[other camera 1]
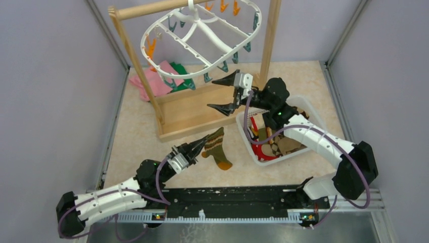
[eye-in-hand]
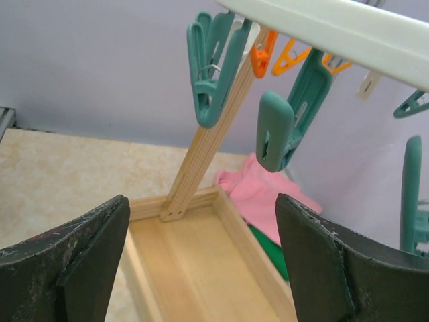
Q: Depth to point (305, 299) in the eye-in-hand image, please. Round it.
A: 11 centimetres.
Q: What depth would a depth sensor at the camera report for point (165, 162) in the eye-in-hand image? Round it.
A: 70 centimetres.
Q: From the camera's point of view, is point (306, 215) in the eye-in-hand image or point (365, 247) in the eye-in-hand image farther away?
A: Point (306, 215) in the eye-in-hand image.
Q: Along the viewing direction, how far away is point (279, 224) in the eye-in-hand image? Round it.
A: 14 centimetres.
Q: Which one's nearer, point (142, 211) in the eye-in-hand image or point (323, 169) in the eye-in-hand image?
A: Point (142, 211) in the eye-in-hand image.
